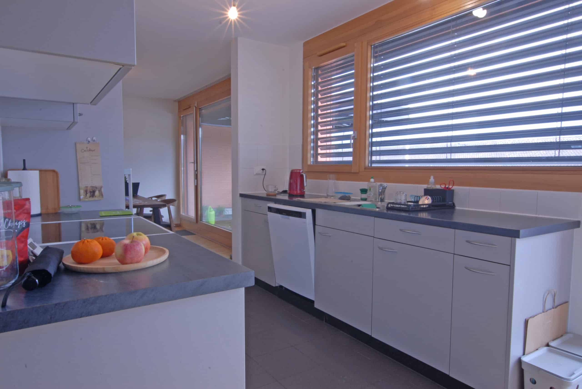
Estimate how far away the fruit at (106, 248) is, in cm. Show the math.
Edges: (93, 239), (113, 253)
True size ≈ 7.1 cm
Size in the image = √((113 - 93)² + (253 - 239)²) = 24 px
Focal length ≈ 390 px
Distance = focal length × true size / size in the image = 390 × 7.1 / 24 = 115.4 cm
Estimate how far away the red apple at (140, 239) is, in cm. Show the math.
Edges: (128, 234), (149, 250)
True size ≈ 7.6 cm
Size in the image = √((149 - 128)² + (250 - 234)²) = 26 px
Distance = focal length × true size / size in the image = 390 × 7.6 / 26 = 114.0 cm
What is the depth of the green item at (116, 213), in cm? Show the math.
Edges: (99, 214), (132, 212)
True size ≈ 19.1 cm
Size in the image = √((132 - 99)² + (214 - 212)²) = 33 px
Distance = focal length × true size / size in the image = 390 × 19.1 / 33 = 225.7 cm
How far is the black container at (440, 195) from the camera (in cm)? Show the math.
Edges: (423, 195), (453, 196)
True size ≈ 20.3 cm
Size in the image = √((453 - 423)² + (196 - 195)²) = 30 px
Distance = focal length × true size / size in the image = 390 × 20.3 / 30 = 263.9 cm
